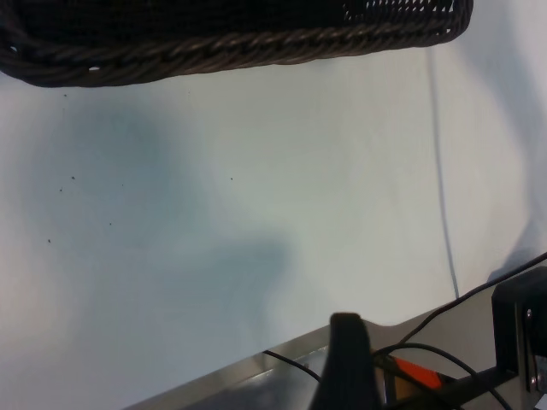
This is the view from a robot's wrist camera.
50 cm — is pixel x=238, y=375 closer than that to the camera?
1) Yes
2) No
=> 1) Yes
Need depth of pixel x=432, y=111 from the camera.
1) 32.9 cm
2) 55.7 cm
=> 1) 32.9 cm
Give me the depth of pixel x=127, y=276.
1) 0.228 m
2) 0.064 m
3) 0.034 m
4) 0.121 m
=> 1) 0.228 m
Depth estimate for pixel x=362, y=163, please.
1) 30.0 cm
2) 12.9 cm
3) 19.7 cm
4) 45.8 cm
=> 1) 30.0 cm
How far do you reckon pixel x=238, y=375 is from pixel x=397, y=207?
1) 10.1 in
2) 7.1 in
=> 2) 7.1 in
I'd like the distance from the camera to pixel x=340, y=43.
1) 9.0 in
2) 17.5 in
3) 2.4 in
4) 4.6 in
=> 1) 9.0 in
